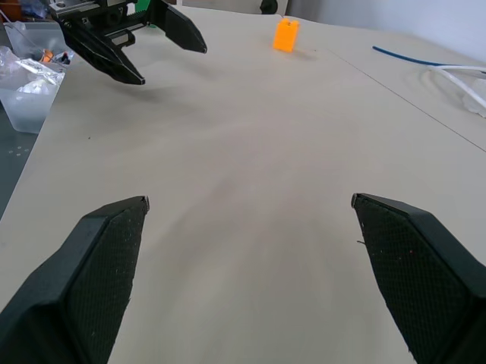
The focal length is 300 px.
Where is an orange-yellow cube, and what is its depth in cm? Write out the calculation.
Position in the image: (286, 36)
Edge pixels: (283, 50), (289, 19)
Apparent span = √((289 − 283)² + (50 − 19)²) = 32 px
True span ≈ 4.9 cm
Depth = focal length × true span / apparent span = 300 × 4.9 / 32 = 45.9 cm
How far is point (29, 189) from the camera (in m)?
0.176
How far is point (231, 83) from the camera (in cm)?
33.8
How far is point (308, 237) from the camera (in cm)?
16.7
